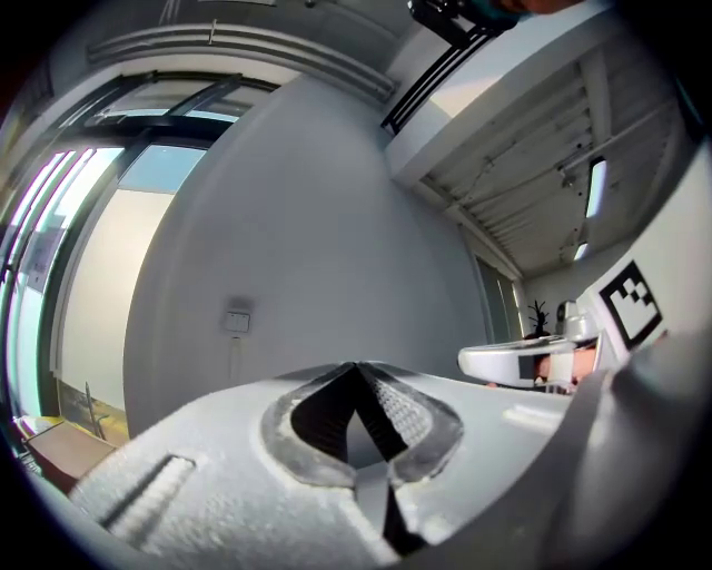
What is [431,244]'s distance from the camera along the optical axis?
1201 mm

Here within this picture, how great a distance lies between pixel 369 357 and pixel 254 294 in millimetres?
499

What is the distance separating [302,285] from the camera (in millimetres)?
607

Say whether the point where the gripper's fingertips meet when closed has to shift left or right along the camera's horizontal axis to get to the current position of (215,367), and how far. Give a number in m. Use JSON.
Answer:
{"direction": "left", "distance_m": 0.428}

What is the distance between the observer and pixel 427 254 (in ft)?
3.696

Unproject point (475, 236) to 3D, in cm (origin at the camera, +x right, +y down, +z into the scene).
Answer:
(163.1, -62.5, 197.3)

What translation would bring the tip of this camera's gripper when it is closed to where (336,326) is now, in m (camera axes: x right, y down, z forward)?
(-0.082, 0.116, 0.516)

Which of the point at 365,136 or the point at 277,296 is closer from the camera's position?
the point at 277,296

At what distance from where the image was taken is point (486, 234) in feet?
6.740

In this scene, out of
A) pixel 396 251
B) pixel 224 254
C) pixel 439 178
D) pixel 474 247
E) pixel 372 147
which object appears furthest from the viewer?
pixel 474 247

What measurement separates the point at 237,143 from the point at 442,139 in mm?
1232

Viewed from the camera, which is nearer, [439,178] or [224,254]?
[224,254]

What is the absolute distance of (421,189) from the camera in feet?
4.368

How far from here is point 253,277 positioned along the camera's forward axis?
1.720ft

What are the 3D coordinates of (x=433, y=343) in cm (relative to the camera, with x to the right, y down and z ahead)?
(44.0, 34.8, 87.7)

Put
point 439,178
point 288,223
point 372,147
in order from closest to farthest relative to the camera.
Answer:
point 288,223 → point 372,147 → point 439,178

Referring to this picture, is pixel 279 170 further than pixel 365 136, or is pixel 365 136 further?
pixel 365 136

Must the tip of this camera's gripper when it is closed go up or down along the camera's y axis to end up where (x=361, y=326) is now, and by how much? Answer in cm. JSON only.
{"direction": "down", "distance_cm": 13.0}

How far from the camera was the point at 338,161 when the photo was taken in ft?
3.126

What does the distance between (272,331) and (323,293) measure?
23.2cm

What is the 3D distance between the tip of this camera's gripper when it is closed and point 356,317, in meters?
0.577

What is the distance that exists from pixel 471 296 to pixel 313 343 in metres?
1.445

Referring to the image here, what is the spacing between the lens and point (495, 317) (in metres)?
2.133

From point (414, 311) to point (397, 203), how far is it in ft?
2.541

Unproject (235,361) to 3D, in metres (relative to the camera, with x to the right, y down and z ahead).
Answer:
(-0.368, 0.242, 0.422)

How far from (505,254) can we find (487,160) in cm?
234.5

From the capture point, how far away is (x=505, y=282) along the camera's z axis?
3.149 meters
